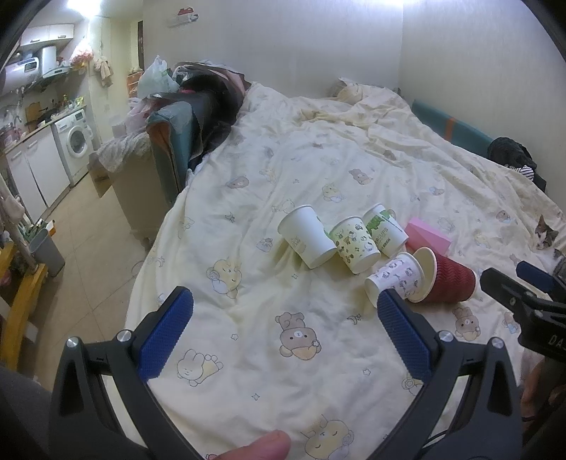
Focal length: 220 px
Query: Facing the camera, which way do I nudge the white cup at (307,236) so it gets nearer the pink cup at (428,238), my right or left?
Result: left
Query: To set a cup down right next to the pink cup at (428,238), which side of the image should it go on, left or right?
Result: right
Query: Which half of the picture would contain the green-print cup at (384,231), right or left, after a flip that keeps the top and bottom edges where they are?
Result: left
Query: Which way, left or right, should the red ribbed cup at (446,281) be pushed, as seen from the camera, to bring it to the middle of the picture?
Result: left
